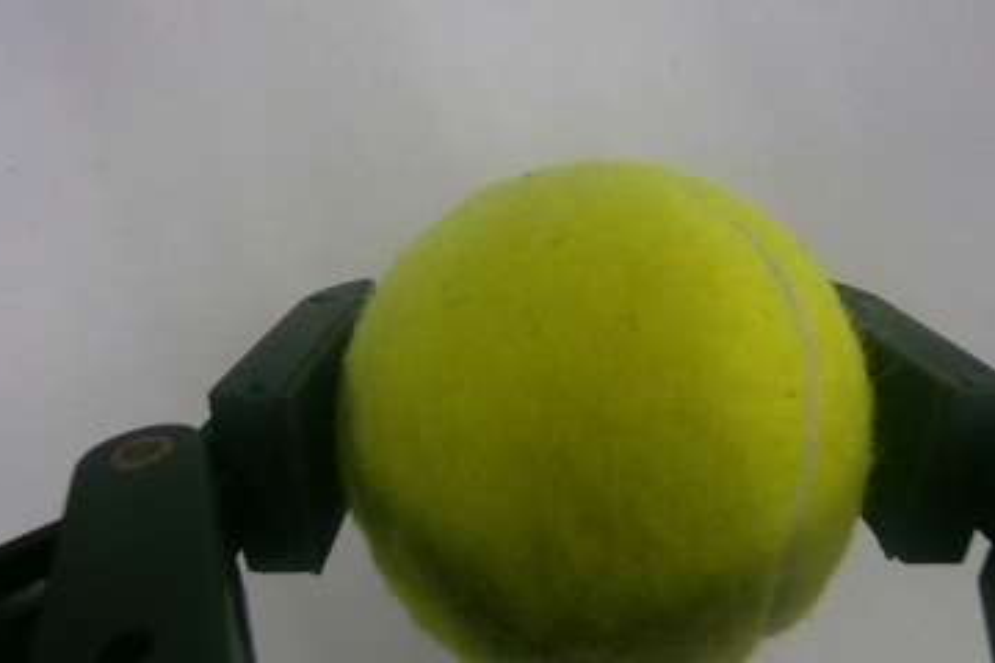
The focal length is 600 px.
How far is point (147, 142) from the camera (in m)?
0.166
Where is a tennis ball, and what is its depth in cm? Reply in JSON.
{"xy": [603, 421], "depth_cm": 6.1}
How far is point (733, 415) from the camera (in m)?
0.061
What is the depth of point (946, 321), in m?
0.160
